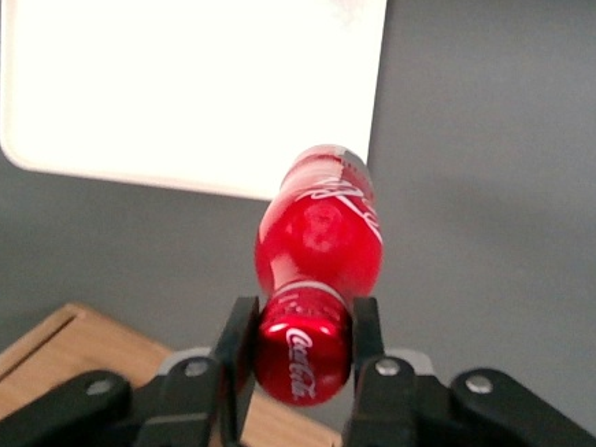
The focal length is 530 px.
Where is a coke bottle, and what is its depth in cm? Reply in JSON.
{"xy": [319, 242], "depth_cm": 17.6}
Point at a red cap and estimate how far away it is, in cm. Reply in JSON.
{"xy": [304, 329], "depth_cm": 12.8}
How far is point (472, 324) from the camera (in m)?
0.559
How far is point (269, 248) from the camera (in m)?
0.183
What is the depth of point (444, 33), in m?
0.515
